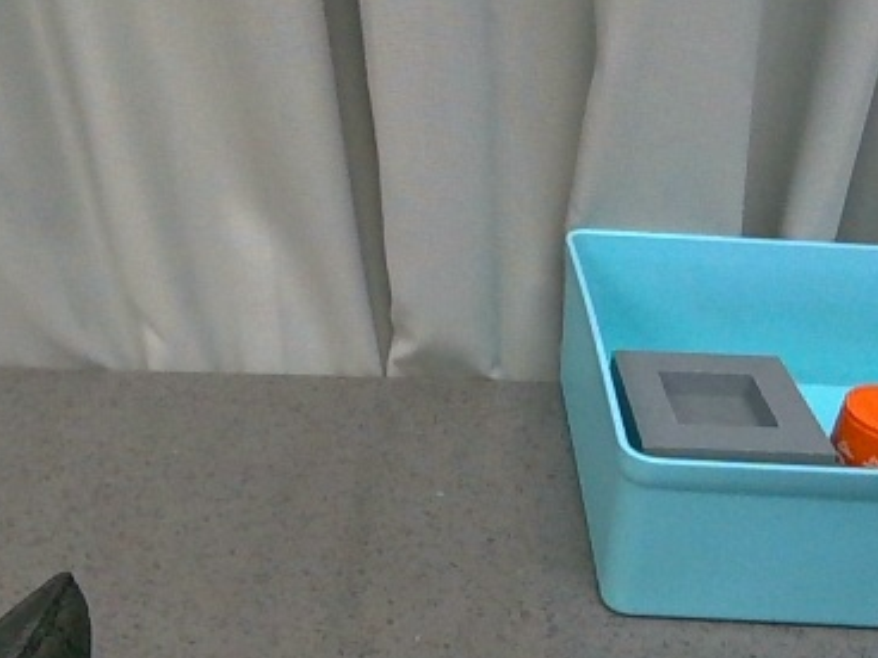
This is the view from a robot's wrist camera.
Give me the fingertip distance to the box at x=697, y=537. [cm] Round it. Leave out the unit.
Answer: 35
